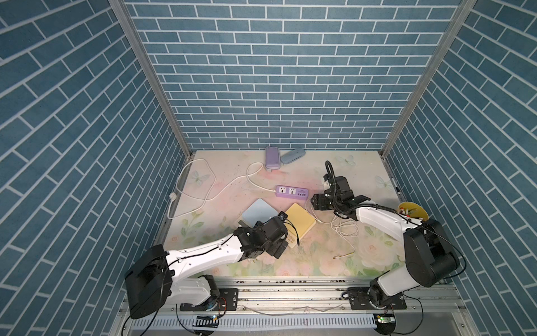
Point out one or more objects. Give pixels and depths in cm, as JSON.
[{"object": "beige short cable", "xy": [352, 253], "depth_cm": 86.0}]
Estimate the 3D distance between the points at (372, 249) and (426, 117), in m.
0.637
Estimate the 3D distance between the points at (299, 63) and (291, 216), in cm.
66.7
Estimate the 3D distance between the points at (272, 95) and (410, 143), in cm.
73.6
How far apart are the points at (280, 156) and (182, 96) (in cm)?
58.1
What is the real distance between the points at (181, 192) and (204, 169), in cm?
17.4
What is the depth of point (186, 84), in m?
0.944
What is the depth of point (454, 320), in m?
0.721
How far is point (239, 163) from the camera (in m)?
1.186
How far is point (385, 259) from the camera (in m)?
0.849
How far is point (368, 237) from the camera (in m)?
0.910
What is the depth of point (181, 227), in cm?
93.5
